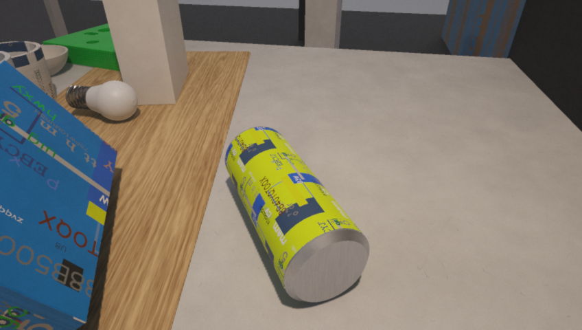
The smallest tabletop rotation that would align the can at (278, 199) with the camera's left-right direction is 67°.
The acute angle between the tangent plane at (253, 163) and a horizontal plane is 35°.
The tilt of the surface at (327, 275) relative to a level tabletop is 90°.
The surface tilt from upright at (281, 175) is 79°.
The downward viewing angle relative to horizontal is 33°.
